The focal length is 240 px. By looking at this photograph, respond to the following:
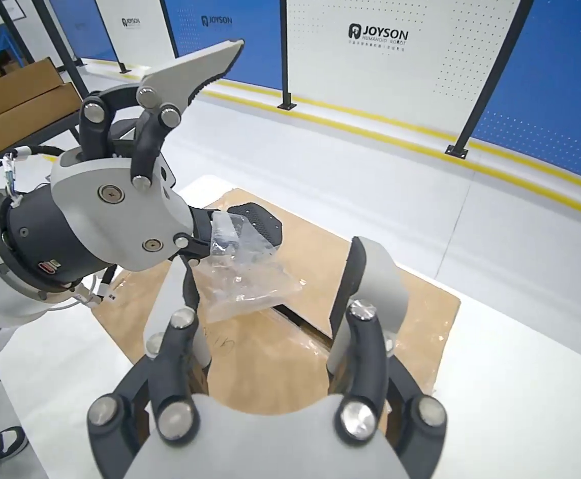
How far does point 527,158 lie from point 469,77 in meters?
0.657

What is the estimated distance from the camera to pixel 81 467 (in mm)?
275

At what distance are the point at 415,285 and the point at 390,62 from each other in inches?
77.50

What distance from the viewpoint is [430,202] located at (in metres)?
1.462

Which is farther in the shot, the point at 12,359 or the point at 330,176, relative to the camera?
the point at 330,176

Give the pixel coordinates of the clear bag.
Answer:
(245, 279)

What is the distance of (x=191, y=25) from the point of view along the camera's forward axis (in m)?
2.235

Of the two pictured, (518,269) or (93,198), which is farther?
(518,269)

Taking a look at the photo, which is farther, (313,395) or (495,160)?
(495,160)

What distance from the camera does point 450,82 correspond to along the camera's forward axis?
1.561m

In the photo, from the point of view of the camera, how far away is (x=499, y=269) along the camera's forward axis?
1.172 m

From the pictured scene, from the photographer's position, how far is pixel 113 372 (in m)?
0.351

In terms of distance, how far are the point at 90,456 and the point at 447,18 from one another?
2211 mm

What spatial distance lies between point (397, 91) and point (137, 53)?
299.5 cm

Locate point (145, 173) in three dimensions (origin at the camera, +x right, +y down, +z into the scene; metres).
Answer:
(-0.075, -0.033, 0.123)

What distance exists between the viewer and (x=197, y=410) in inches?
2.37

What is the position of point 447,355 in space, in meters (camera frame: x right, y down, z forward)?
(0.233, 0.176, 0.365)

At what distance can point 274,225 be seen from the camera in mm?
199
